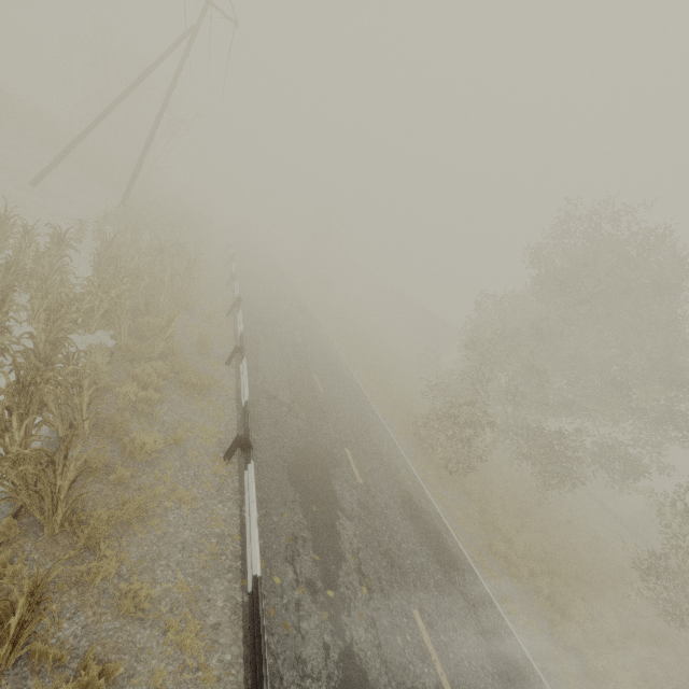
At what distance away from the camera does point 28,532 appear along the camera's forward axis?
5016 millimetres

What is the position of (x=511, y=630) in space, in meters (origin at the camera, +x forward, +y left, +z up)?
(8.87, -4.31, -7.36)

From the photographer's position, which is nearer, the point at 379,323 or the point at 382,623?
the point at 382,623

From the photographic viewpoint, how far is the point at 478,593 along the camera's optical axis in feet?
30.5

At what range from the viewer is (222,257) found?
27.2 metres

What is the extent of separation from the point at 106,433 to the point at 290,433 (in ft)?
16.1

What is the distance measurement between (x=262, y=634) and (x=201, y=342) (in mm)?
9375

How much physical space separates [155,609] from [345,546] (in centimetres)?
404

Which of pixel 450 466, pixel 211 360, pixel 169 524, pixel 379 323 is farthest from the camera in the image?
pixel 379 323

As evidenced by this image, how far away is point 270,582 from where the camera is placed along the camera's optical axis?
618 cm

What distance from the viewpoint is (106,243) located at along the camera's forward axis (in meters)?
12.7

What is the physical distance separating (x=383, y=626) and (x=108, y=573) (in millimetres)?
4996

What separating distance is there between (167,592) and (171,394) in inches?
203

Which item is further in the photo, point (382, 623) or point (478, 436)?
point (478, 436)

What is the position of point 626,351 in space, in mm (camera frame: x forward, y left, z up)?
(16766, -13701, -341)

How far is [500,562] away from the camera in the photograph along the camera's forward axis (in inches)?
463

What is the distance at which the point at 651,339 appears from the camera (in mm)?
17734

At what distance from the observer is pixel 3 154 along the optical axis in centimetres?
1948

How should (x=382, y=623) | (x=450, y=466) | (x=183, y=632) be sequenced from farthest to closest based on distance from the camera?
1. (x=450, y=466)
2. (x=382, y=623)
3. (x=183, y=632)

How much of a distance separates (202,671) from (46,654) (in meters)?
1.89

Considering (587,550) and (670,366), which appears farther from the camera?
(587,550)

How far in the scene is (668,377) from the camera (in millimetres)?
14469
